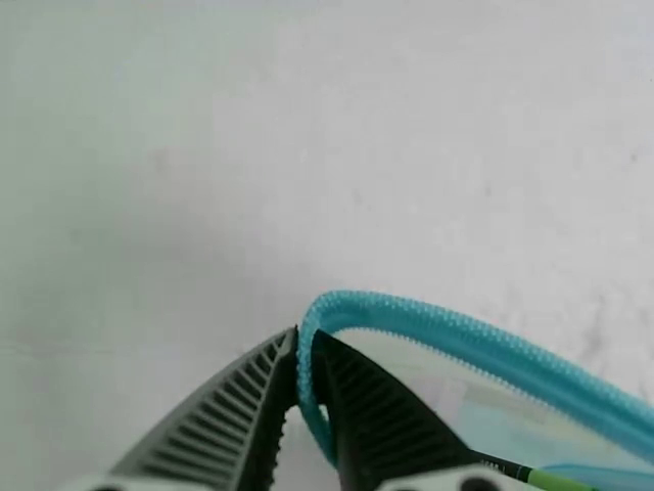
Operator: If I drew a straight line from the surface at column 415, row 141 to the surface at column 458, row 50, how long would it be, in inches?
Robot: 2.7in
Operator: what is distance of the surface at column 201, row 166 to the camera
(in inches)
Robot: 12.1in
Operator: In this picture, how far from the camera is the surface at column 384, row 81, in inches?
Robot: 12.1in
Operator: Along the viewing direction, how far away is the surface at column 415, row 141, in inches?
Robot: 11.8in
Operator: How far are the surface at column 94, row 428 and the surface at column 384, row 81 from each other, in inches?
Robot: 11.4in
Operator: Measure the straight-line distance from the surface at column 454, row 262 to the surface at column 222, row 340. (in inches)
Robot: 6.1in
